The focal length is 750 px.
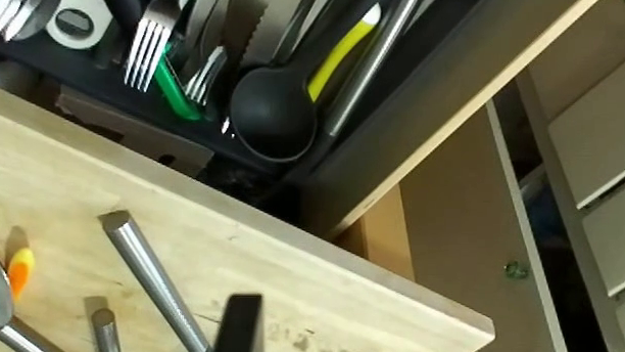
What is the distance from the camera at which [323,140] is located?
0.680 meters

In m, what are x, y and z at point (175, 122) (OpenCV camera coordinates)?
(-0.123, -0.047, 0.678)

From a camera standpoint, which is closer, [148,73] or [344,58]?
[148,73]

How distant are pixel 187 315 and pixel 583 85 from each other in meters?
0.922

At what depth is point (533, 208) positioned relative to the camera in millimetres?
1287

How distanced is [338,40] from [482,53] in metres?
0.119

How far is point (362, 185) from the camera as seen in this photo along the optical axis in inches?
27.12

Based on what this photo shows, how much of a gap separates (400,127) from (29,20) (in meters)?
0.320

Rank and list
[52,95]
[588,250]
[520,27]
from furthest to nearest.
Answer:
[588,250] → [52,95] → [520,27]

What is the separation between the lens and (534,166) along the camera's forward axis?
1.352 meters

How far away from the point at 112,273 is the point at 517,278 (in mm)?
680

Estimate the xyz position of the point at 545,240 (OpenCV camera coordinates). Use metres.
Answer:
(0.385, 0.108, 1.230)

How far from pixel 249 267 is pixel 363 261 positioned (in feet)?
0.316

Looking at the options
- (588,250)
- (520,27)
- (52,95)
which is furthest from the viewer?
(588,250)

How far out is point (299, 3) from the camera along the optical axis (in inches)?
24.74

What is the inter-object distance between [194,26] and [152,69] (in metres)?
0.049

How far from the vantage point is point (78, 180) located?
521 mm

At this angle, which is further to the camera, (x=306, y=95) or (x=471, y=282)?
(x=471, y=282)

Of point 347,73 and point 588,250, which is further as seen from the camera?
point 588,250

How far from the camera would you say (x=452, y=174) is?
135.2 centimetres

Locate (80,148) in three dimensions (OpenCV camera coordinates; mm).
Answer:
(-155, -17, 506)

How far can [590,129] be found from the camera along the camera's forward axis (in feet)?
4.012

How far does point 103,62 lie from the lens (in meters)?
0.653
